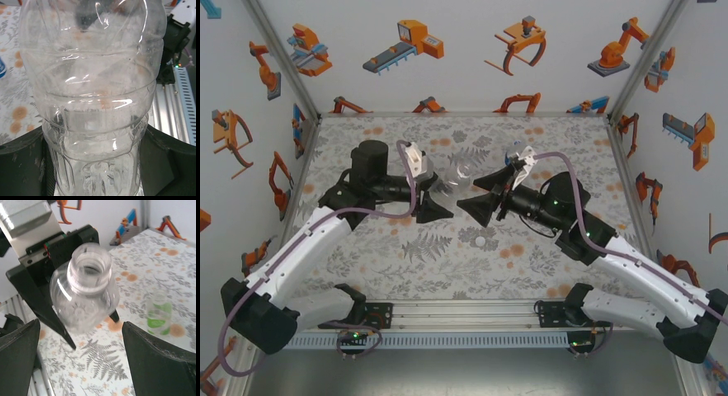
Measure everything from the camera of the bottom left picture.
How far am I from the green-tinted bottle at (158, 312), measured at the fingertips? I need it in mm. A rough figure will do.

305 mm

